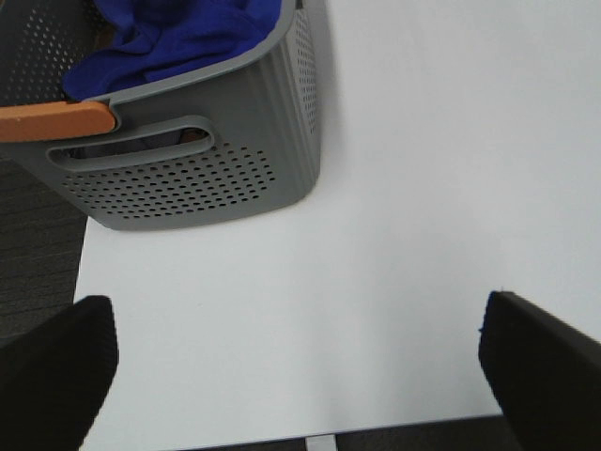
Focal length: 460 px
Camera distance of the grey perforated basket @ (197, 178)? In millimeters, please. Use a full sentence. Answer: The depth of the grey perforated basket @ (197, 178) is 371 mm.
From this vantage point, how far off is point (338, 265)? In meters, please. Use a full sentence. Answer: Point (338, 265) sits 0.404 m from the camera.
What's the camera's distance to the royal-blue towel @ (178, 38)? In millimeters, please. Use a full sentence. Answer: The royal-blue towel @ (178, 38) is at a depth of 478 mm.
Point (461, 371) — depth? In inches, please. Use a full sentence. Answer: Along the camera's viewing axis, point (461, 371) is 13.6 in out.
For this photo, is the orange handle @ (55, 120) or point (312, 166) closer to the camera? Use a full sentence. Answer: Looking at the orange handle @ (55, 120) and point (312, 166), what sits nearer the lens is the orange handle @ (55, 120).
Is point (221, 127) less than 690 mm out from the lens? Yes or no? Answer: yes
